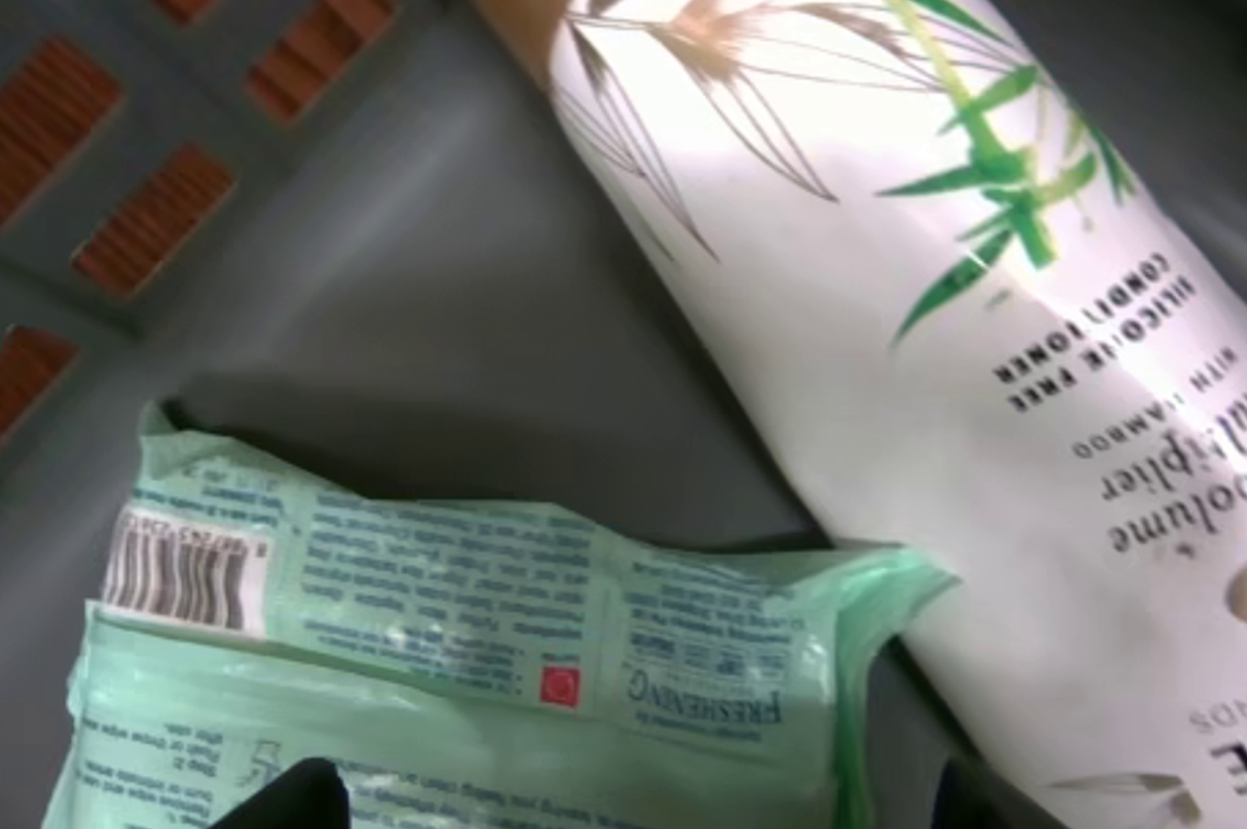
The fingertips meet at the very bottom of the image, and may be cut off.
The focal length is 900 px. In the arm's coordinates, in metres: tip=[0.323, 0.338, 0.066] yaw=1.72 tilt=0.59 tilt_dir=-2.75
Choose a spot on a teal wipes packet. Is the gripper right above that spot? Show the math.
Teal wipes packet: pixel (572, 693)
Going straight down, the gripper lands at: (637, 775)
Gap right in the picture ≈ -0.009 m
Gap up in the picture ≈ 0.010 m
Picture right, in the arm's axes = (cos(yaw), sin(yaw)) = (cos(1.72), sin(1.72)) = (-0.149, 0.989)
Picture up, in the arm's axes = (-sin(yaw), cos(yaw)) = (-0.989, -0.149)
Move = gap right × picture right + gap up × picture up = -0.009 × (-0.149, 0.989) + 0.010 × (-0.989, -0.149) = (-0.009, -0.010) m
New position = tip + move = (0.323, 0.338) + (-0.009, -0.010) = (0.314, 0.328) m
Distance to move = √((-0.009)² + (-0.010)²) = 0.013 m
Lined up (within 0.02 m)? 0.013 < 0.02, so yes
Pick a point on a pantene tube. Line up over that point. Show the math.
Pantene tube: pixel (1207, 654)
Going straight down, the gripper lands at: (637, 775)
Gap right in the picture ≈ 0.063 m
Gap up in the picture ≈ 0.018 m
Picture right, in the arm's axes = (cos(yaw), sin(yaw)) = (cos(1.72), sin(1.72)) = (-0.149, 0.989)
Picture up, in the arm's axes = (-sin(yaw), cos(yaw)) = (-0.989, -0.149)
Move = gap right × picture right + gap up × picture up = 0.063 × (-0.149, 0.989) + 0.018 × (-0.989, -0.149) = (-0.027, 0.060) m
New position = tip + move = (0.323, 0.338) + (-0.027, 0.060) = (0.296, 0.398) m
Distance to move = √((-0.027)² + 0.060²) = 0.066 m
Lined up to begin with (within 0.02 m)? 0.066 ≥ 0.02, so no
